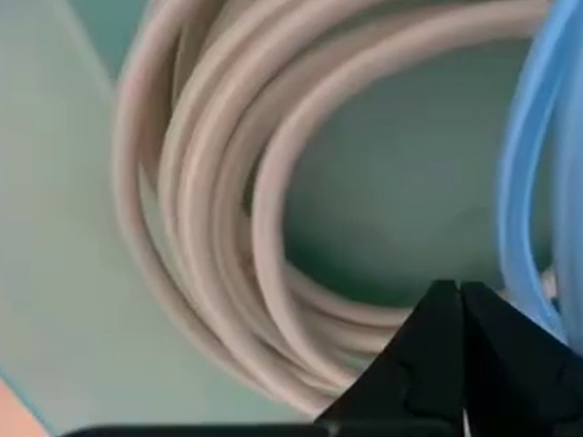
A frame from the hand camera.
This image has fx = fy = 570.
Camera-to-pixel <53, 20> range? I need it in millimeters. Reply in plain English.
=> Along the camera's viewing axis, pixel <53, 20> is 142 millimeters out.
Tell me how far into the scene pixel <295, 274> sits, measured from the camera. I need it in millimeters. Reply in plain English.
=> The camera sees pixel <295, 274> at a depth of 144 millimeters.
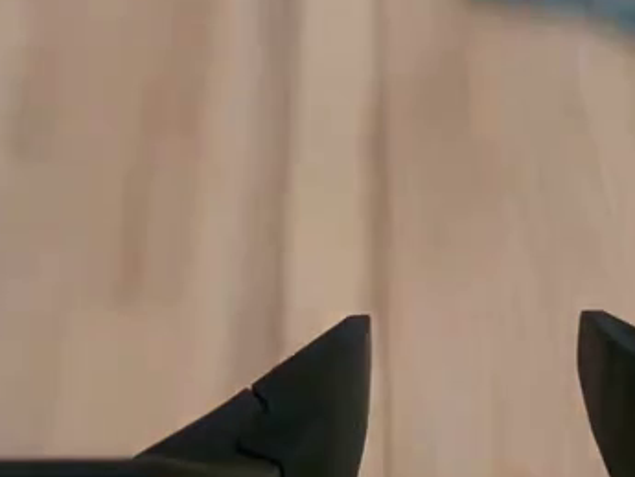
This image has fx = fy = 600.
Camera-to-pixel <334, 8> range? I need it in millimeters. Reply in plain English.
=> Along the camera's viewing axis, pixel <334, 8> is 346 millimeters out.
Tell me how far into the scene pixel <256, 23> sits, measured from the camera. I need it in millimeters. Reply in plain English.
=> The camera sees pixel <256, 23> at a depth of 342 millimeters.
